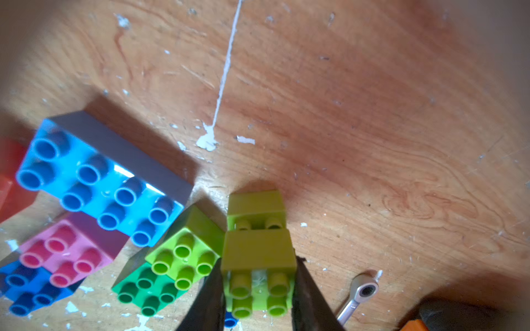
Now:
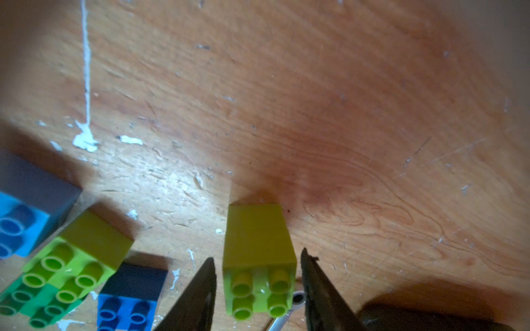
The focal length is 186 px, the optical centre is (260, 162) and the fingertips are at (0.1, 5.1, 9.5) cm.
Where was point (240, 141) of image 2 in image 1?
[339, 141]
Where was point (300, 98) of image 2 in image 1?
[396, 102]
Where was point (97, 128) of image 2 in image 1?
[220, 129]
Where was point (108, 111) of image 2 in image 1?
[232, 115]
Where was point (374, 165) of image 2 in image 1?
[450, 161]
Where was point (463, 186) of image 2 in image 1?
[527, 181]
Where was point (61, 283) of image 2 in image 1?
[176, 273]
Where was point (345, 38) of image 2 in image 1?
[442, 49]
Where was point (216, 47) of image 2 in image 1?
[335, 58]
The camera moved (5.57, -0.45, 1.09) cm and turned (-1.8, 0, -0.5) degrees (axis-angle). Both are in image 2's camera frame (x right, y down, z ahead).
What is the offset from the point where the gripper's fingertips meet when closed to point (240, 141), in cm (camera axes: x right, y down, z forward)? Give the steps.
Match in image 1: (339, 141)
Lens distortion: small
Without the rotation = (339, 141) rotated by (1.8, 0, 0.5) degrees = (340, 136)
Disparity in x = 340 − 240 = 100 px
Pixels from centre = 340 − 260 = 80 px
Depth = (focal length × move right − pixels from centre × move ahead) ÷ disparity = (186 × 5.57 − 80 × 1.09) ÷ 100 = (1036.02 − 87.2) ÷ 100 = 948.82 ÷ 100 = 9.5 cm
Right of the camera = (x − centre x) × depth ÷ focal length = (240 − 260) × 9.5 ÷ 186 = -1.0 cm
Down from the camera = (y − centre y) × depth ÷ focal length = (141 − 162) × 9.5 ÷ 186 = -1.1 cm
From the fingertips = (right, down, depth) − fingertips = (-1.0, -1.1, 9.5) − (0.1, 5.1, 9.5) = (-1.1, -6.2, 0.0) cm
If I closed now, would that point be between the fingertips? no
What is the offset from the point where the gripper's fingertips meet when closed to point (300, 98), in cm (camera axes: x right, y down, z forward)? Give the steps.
Match in image 1: (396, 102)
Lens distortion: small
Without the rotation = (396, 102) rotated by (1.8, 0, 0.5) degrees = (398, 97)
Disparity in x = 398 − 300 = 98 px
Pixels from centre = 398 − 260 = 138 px
Depth = (focal length × move right − pixels from centre × move ahead) ÷ disparity = (186 × 5.57 − 138 × 1.09) ÷ 98 = (1036.02 − 150.42) ÷ 98 = 885.6 ÷ 98 = 9.0 cm
Right of the camera ≈ 2.0 cm
Down from the camera ≈ -2.9 cm
From the fingertips = (right, down, depth) − fingertips = (2.0, -2.9, 9.0) − (0.1, 5.1, 9.5) = (1.9, -8.0, -0.5) cm
If I closed now, would that point be between the fingertips? no
